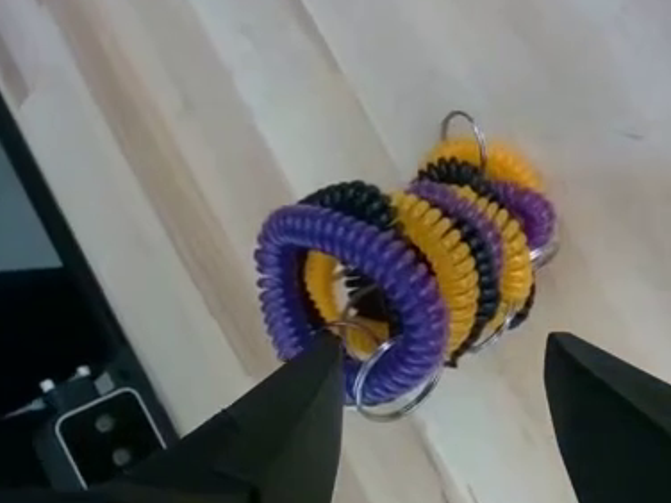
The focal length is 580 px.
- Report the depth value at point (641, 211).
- Roughly 171 millimeters from the viewpoint.
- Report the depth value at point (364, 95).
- Roughly 218 millimeters from the viewpoint.
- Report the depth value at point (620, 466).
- Roughly 74 millimeters from the viewpoint.
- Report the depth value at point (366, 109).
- Roughly 219 millimeters from the viewpoint.
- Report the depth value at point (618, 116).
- Roughly 171 millimeters from the viewpoint.
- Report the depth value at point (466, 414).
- Roughly 218 millimeters from the viewpoint.
